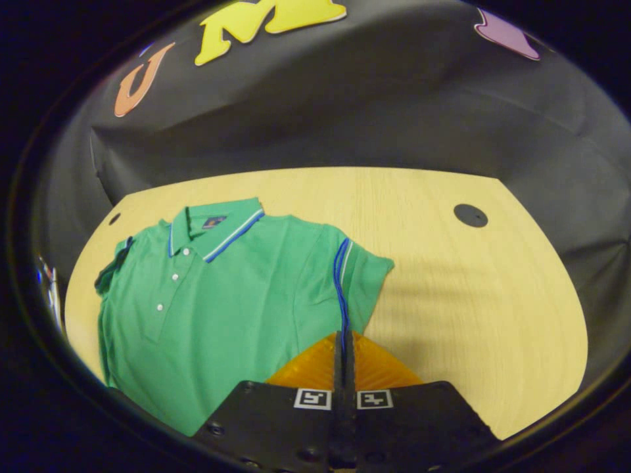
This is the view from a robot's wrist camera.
| the spot at (x=226, y=272) camera distance (millimetres) | 206 |
| the spot at (x=248, y=164) depth from viewpoint (millimetres) | 449 |
| the spot at (x=336, y=374) range from camera (millimetres) | 82 |
| depth to the spot at (x=449, y=205) (millimetres) | 252 |
| Distance (the spot at (x=190, y=173), the spot at (x=446, y=167)) (millimetres) | 638 |
